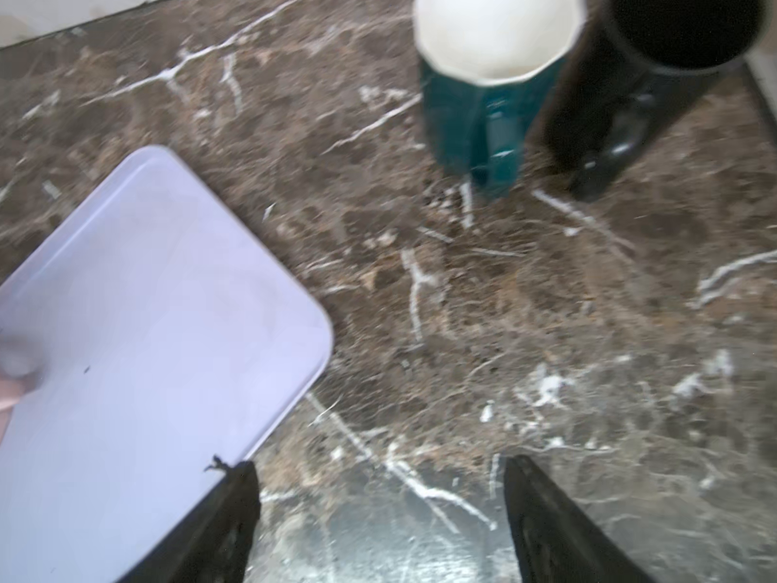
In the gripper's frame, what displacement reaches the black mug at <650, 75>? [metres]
0.142 m to the right, then 0.104 m up, then 0.137 m forward
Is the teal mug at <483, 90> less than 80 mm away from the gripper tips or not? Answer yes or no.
No
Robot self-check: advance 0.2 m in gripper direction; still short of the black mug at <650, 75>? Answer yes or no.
No
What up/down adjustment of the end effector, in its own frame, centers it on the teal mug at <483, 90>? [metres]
0.097 m up
